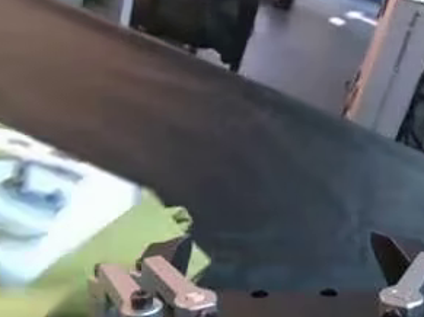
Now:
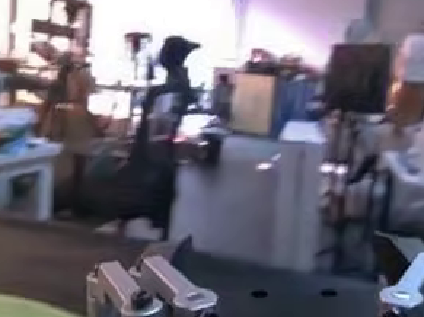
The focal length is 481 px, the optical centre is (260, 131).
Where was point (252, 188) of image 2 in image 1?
[325, 41]
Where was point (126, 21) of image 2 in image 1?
out of view
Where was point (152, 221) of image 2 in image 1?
[221, 56]
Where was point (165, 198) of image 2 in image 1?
[241, 34]
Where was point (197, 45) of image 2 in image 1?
out of view
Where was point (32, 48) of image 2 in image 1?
out of view
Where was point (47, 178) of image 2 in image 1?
out of view
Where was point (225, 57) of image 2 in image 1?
out of view
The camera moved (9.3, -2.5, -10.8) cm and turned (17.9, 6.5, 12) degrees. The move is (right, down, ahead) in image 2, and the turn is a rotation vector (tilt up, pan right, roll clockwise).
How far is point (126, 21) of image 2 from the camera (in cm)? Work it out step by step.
In image 1: out of view, so can't triangulate
Estimated depth ≈ 690.1 cm
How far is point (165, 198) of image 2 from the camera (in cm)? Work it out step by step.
In image 1: (241, 34)
Lens distortion: small
Without the rotation = (241, 34) rotated by (-17.9, -6.5, -12) degrees = (182, 196)
Shift in x = 182 − 165 = 17 px
Pixels from centre = 182 − 260 = -78 px
Depth = (focal length × move right − pixels from centre × move ahead) / shift = (481 × 9.3 − (-78) × (-10.8)) / 17 = (4473.3 − 842.4) / 17 = 3630.9 / 17 = 213.6 cm
